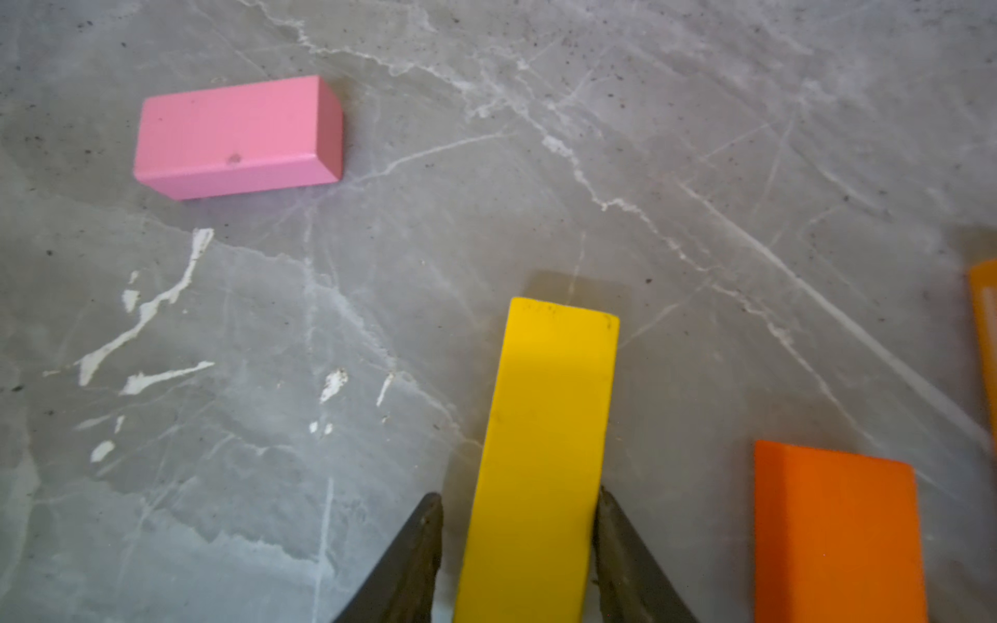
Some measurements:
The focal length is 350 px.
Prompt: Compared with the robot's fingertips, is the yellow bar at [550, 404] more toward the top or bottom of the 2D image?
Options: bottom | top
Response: top

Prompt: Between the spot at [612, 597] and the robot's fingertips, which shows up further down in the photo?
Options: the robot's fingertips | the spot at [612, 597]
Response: the spot at [612, 597]

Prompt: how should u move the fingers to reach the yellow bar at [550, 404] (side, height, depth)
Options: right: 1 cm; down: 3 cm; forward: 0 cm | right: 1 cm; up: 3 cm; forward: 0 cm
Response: right: 1 cm; up: 3 cm; forward: 0 cm

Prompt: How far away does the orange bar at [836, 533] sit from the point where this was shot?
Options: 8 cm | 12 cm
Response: 8 cm

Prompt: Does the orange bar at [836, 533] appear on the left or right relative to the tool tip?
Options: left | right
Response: right

